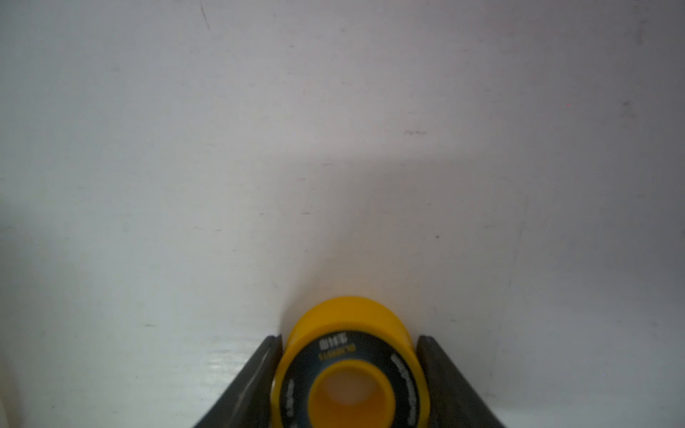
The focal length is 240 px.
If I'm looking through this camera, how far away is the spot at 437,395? 2.6 in
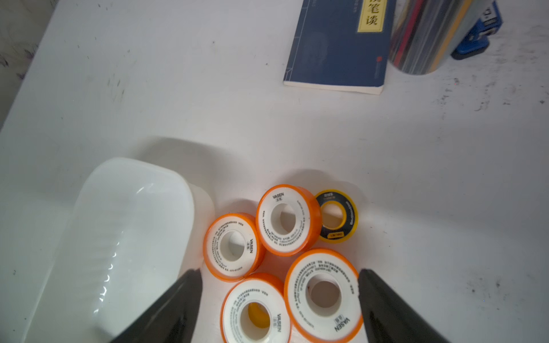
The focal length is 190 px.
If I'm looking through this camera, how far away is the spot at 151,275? 10.2 in
